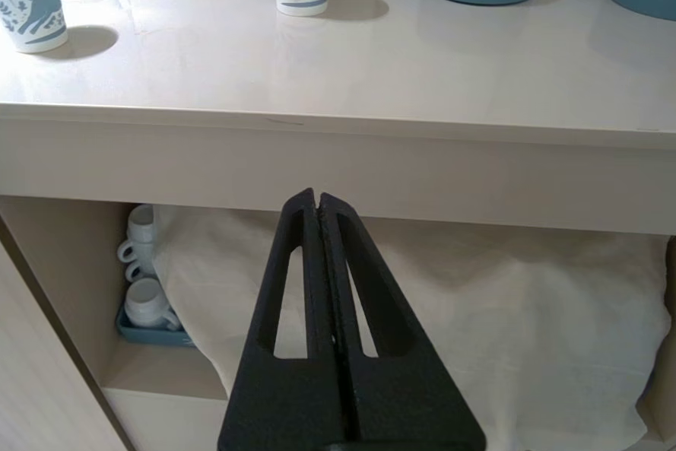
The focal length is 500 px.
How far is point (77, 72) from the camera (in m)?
0.420
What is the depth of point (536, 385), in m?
0.662
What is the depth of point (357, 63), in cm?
41.9
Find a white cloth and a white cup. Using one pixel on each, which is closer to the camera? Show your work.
White cloth: at (535, 300), depth ≈ 62.5 cm
White cup: at (150, 312), depth ≈ 76.2 cm
Comparison: 62.5 < 76.2
Closer: white cloth
